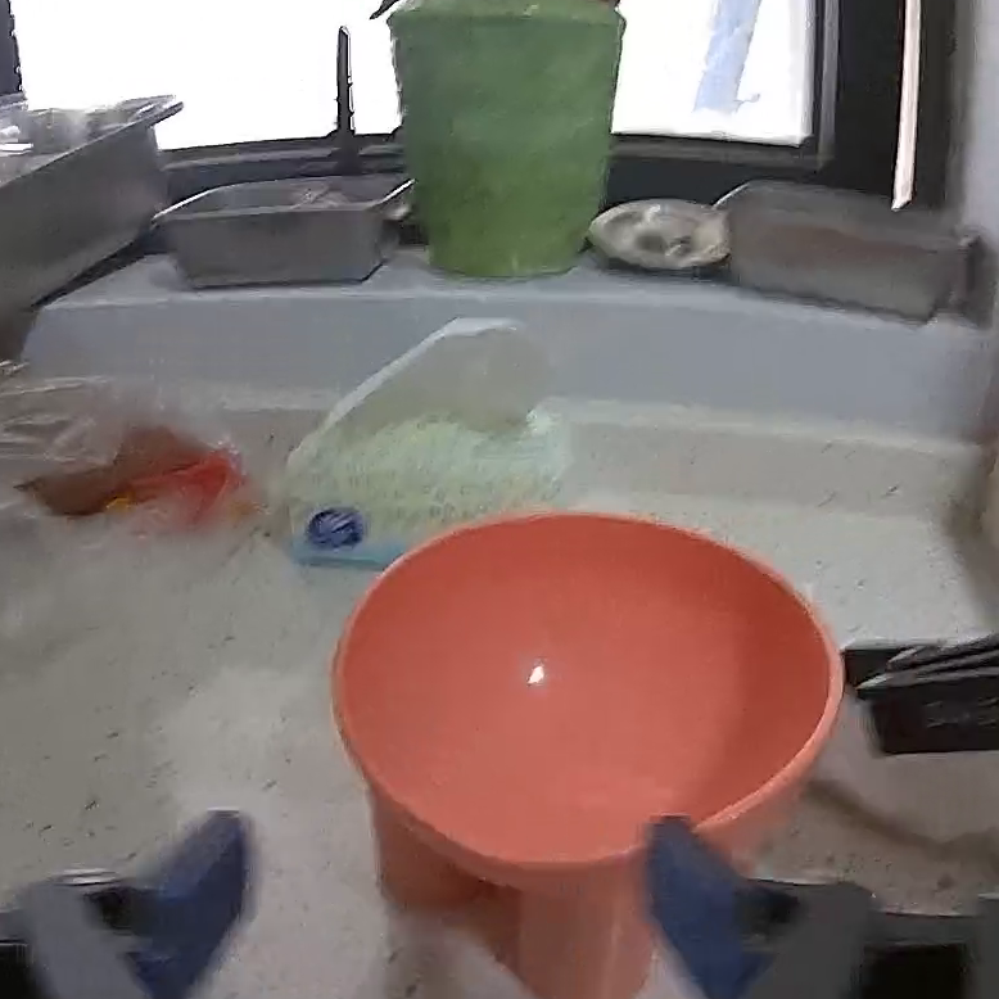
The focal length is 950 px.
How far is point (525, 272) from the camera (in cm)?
48.1
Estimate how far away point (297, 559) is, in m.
0.447
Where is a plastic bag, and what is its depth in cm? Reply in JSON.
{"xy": [66, 473], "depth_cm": 45.7}
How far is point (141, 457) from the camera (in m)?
0.481
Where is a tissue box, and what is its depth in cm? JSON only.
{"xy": [426, 461], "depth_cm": 41.6}
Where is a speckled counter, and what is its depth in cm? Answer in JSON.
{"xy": [113, 726], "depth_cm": 35.3}
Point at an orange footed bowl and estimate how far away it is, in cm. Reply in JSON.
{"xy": [577, 701], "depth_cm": 29.6}
